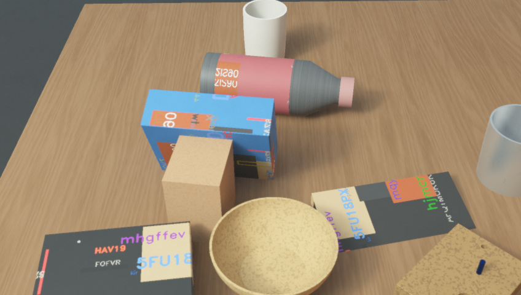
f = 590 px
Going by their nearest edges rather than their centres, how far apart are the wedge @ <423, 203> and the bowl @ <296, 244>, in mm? 22 millimeters
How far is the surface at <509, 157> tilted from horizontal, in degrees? 89°
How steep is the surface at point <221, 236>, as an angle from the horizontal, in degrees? 67°
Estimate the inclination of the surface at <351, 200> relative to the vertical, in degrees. 78°
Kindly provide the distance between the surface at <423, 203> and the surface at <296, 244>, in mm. 120 millimeters
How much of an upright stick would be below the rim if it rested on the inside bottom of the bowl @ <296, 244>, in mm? 33 millimeters
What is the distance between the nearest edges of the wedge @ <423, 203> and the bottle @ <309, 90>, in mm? 100 millimeters
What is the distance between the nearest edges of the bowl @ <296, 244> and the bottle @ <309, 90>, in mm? 140 millimeters
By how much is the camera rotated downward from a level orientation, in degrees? 40°
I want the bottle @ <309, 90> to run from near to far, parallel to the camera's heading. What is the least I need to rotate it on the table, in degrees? 80°
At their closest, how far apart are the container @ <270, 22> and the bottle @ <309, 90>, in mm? 41 millimeters
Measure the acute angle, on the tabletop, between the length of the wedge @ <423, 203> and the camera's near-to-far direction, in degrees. 78°
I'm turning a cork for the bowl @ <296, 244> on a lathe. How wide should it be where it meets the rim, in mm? 89 millimeters
